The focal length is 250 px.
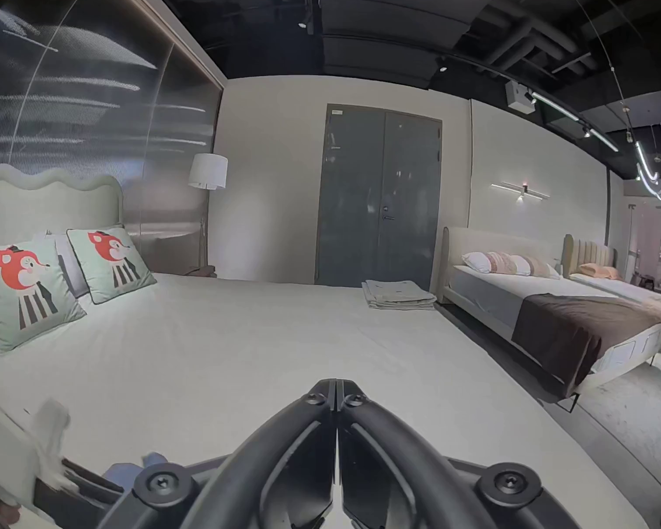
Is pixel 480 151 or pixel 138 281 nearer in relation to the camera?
pixel 138 281

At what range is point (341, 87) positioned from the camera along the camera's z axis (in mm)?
2580

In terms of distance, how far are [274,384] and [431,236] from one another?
2.806m

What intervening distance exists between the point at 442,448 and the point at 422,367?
0.883 ft

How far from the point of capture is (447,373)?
20.96 inches

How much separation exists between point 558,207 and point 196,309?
181.01 inches

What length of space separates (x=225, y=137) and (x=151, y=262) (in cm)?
180.5

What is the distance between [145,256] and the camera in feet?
5.670

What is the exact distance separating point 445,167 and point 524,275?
1.611m

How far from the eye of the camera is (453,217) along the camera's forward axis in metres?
2.816

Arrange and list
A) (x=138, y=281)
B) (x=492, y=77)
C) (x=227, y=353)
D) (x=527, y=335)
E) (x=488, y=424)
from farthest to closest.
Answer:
(x=492, y=77), (x=527, y=335), (x=138, y=281), (x=227, y=353), (x=488, y=424)

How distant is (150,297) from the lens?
0.919 m

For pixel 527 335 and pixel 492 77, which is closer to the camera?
pixel 527 335

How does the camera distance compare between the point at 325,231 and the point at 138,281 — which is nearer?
the point at 138,281

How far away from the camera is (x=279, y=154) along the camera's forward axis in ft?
8.909

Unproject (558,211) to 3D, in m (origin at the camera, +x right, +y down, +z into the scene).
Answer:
(3.549, -0.880, 2.734)

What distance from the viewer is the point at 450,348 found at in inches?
26.11

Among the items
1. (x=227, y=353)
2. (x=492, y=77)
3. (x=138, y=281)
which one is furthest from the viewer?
(x=492, y=77)

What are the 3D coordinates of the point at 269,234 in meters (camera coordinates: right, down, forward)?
(-0.711, -0.348, 2.850)

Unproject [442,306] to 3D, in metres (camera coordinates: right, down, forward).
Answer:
(1.361, 0.502, 2.786)

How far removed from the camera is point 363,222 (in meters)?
2.840

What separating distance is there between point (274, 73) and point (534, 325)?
376.3 centimetres

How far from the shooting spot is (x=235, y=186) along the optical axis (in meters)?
2.761
